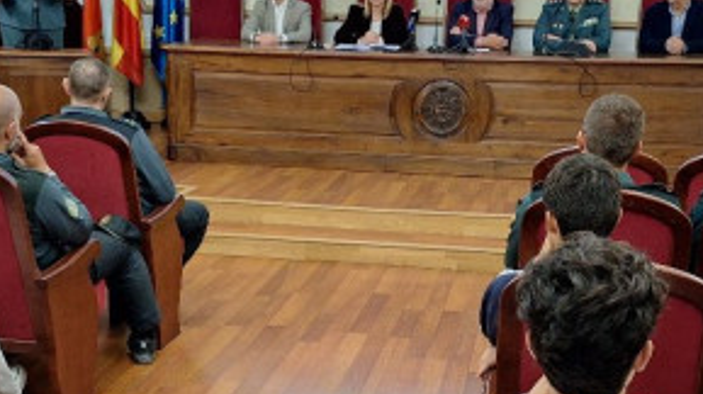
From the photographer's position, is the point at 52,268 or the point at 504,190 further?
the point at 504,190

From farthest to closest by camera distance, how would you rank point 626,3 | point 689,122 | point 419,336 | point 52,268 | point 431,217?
point 626,3, point 689,122, point 431,217, point 419,336, point 52,268

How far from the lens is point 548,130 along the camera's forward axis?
6553 millimetres

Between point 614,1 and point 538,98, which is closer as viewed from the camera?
point 538,98

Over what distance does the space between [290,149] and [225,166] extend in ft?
1.49

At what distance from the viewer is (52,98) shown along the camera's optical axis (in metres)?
6.90

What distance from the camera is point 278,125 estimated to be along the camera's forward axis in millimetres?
6855

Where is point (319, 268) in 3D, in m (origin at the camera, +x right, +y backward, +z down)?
(-0.16, -5.01, 0.36)

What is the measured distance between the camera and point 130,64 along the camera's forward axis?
26.0ft

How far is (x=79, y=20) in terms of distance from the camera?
8264 mm

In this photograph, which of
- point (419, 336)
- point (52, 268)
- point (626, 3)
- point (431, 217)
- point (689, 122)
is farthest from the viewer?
point (626, 3)

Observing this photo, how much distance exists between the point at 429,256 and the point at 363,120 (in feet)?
6.20

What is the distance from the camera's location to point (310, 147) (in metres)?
6.83

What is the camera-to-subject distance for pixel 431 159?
668 centimetres

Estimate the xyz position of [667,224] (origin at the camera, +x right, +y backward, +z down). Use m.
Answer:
(0.79, -2.54, 0.07)

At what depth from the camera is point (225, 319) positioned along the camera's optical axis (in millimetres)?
4200

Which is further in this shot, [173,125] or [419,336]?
[173,125]

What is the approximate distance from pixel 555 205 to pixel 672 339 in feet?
1.17

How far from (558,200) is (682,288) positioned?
33cm

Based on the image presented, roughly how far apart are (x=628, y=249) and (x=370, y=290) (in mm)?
3185

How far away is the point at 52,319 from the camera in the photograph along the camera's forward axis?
297 centimetres

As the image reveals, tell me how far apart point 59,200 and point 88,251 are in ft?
0.61

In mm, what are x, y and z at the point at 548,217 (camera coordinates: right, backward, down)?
(421, -2173, 45)
